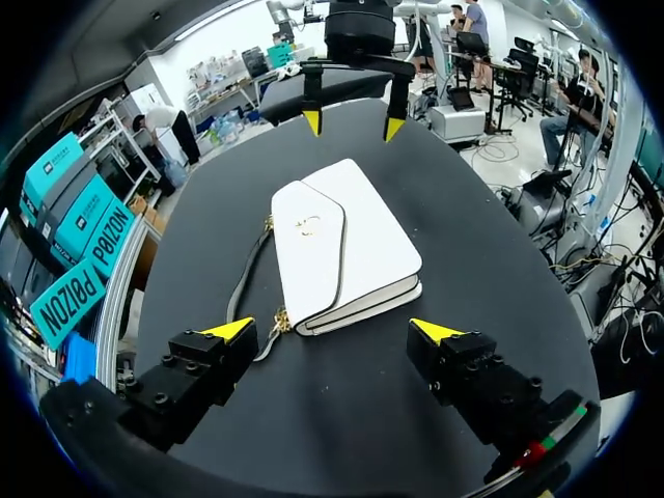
The 3D distance between the strap near (243, 280) and the surface at (200, 133) comes to 453.5cm.
The strap near (243, 280) sits 29.1cm from the camera.
The surface at (230, 190) has a depth from the camera of 47.3cm.
In this image, the depth of the surface at (349, 247) is roughly 21.8cm.
From where the picture was taken, the surface at (169, 143) is about 266.8cm away.
Looking through the camera, the surface at (196, 304) is about 29.9cm away.
